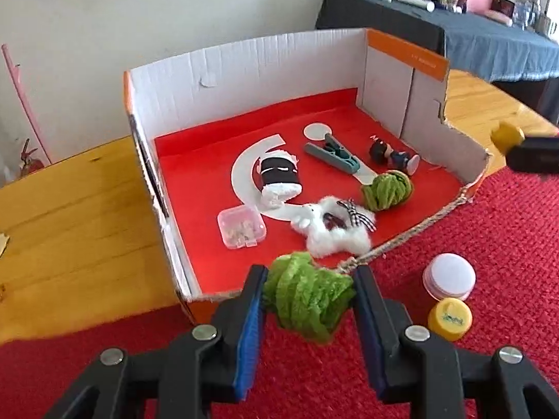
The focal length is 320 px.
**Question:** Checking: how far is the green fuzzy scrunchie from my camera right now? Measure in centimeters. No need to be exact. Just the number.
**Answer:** 10

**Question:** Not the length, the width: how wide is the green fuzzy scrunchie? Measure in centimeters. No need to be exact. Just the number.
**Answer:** 3

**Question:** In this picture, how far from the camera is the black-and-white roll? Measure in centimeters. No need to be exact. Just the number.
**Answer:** 27

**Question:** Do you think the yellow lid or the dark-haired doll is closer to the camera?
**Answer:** yellow lid

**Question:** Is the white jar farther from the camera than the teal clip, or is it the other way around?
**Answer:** teal clip

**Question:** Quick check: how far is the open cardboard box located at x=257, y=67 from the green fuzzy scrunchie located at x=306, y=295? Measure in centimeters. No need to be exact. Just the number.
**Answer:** 28

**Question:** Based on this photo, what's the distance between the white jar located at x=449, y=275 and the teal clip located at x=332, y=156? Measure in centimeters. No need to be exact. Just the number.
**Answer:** 16

